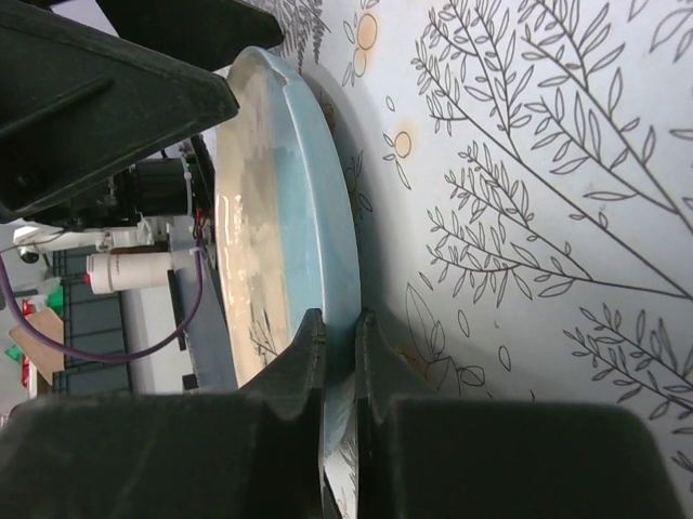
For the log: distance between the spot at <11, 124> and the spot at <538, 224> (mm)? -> 150
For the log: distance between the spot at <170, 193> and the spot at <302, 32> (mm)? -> 292
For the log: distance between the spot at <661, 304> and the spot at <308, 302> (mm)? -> 131
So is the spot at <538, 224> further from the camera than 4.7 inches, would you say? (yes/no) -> No.
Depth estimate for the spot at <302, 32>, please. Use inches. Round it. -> 7
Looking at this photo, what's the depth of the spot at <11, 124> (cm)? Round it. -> 13
